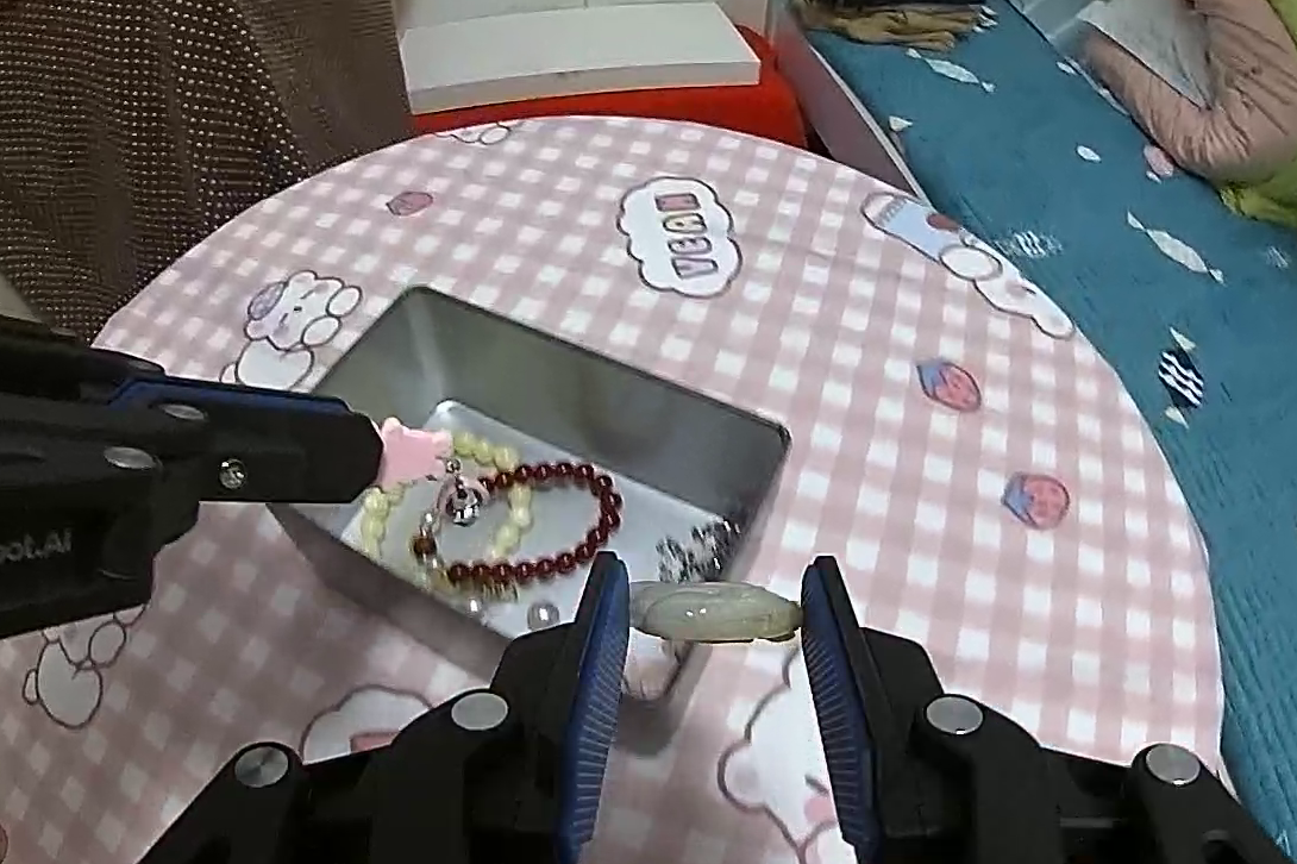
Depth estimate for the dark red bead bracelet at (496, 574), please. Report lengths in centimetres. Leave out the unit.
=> 23.7
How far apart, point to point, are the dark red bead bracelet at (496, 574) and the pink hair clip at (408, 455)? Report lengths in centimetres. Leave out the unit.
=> 9.8
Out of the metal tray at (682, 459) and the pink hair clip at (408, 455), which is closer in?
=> pink hair clip
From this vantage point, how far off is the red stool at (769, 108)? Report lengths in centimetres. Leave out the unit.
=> 120.3
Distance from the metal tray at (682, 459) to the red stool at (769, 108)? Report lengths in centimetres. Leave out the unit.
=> 108.7
